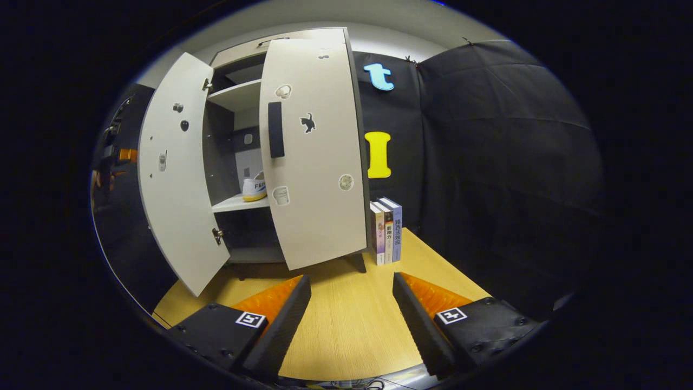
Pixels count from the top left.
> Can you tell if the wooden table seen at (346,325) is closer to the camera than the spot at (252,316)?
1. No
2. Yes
1.
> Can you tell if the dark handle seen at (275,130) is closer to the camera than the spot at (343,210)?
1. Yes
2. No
1.
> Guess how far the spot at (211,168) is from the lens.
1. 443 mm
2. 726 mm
1.
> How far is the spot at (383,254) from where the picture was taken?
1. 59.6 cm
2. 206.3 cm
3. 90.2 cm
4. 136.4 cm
1.
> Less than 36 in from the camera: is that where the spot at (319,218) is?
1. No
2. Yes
2.
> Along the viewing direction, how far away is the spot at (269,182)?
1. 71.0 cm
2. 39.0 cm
2.
